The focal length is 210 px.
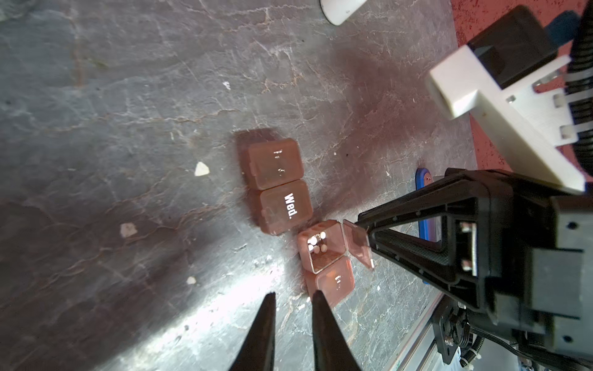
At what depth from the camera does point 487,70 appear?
0.110 metres

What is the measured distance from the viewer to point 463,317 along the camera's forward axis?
320 mm

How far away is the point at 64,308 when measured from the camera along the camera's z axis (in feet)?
0.312

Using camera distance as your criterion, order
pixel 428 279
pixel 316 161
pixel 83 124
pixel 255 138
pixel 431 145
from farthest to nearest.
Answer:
pixel 431 145 > pixel 316 161 > pixel 255 138 > pixel 428 279 > pixel 83 124

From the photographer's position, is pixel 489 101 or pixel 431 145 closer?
pixel 489 101

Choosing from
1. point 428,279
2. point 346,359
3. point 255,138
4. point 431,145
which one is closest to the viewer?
point 346,359

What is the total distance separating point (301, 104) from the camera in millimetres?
188

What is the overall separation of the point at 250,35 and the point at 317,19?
0.286 ft

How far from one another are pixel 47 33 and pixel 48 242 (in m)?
0.092

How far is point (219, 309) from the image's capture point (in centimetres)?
13.4

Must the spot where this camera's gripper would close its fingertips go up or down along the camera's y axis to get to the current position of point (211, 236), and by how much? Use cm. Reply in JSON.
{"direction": "up", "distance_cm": 2.0}

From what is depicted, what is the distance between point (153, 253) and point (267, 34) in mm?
170

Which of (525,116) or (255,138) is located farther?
(255,138)

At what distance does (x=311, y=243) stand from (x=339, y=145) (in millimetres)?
98

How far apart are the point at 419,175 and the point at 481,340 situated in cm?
32.2

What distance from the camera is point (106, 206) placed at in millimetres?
106

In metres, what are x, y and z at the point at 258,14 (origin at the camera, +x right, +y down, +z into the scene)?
(-0.029, -0.128, 0.168)

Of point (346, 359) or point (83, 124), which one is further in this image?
point (83, 124)

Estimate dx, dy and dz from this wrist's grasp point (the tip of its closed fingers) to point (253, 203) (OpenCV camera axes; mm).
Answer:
(-29, -38, 58)

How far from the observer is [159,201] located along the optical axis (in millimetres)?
119

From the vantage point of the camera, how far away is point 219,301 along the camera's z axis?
0.134 metres

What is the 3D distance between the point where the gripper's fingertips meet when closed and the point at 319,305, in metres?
0.017

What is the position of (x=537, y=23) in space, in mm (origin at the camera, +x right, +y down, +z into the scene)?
(117, -72, 100)

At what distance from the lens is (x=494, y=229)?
107mm

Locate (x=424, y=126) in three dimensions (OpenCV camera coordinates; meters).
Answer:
(0.210, -0.087, 0.337)

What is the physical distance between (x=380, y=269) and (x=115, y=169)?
0.250 meters

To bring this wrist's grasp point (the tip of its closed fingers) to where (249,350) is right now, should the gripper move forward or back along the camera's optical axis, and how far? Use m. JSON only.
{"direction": "back", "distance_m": 0.030}
